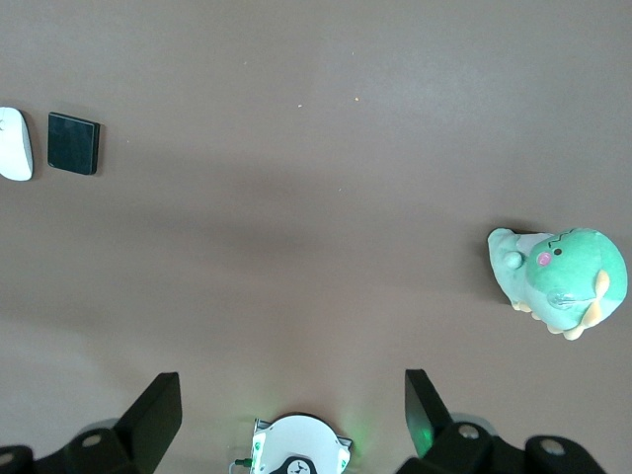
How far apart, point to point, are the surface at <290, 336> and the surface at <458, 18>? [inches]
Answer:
21.8 in
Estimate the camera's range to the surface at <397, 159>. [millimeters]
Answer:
574 mm
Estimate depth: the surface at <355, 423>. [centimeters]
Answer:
71.9 cm
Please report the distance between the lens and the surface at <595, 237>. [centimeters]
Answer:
43.4 cm
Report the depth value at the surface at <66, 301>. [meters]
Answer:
0.691 m
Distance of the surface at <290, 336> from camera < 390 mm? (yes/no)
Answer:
no
